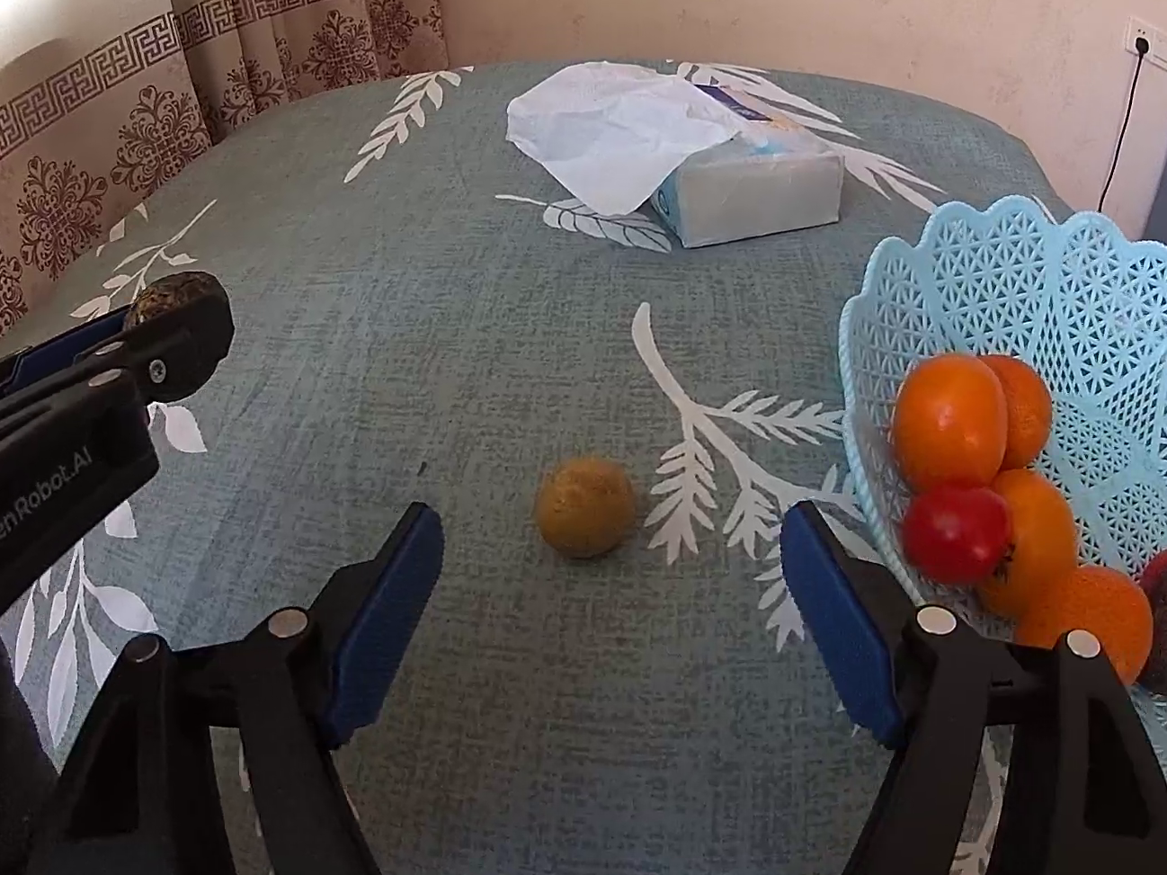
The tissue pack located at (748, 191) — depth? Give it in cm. 23.9
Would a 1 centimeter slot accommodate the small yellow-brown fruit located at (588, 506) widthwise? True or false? false
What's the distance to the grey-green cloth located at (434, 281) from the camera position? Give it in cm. 24.4
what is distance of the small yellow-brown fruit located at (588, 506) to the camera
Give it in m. 0.144
